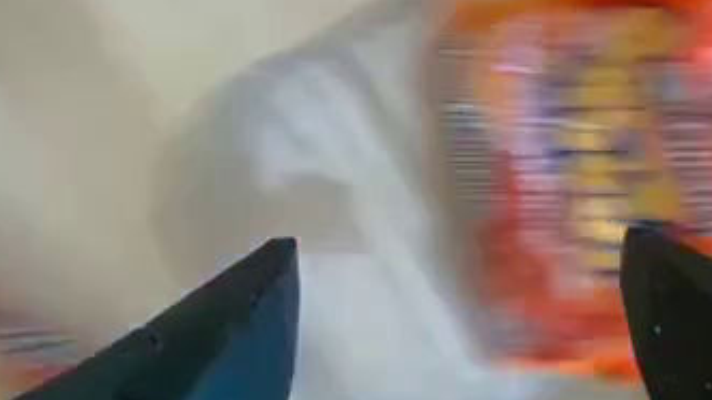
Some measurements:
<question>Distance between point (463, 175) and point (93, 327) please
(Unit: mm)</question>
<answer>142 millimetres</answer>
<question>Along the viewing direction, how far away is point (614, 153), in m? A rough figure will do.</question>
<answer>0.20 metres</answer>
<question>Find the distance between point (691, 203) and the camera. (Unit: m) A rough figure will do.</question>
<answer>0.19 metres</answer>
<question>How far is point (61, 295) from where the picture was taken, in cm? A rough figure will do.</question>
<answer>24 centimetres</answer>
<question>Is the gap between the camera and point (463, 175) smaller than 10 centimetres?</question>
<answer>no</answer>
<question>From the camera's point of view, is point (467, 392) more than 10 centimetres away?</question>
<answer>yes</answer>
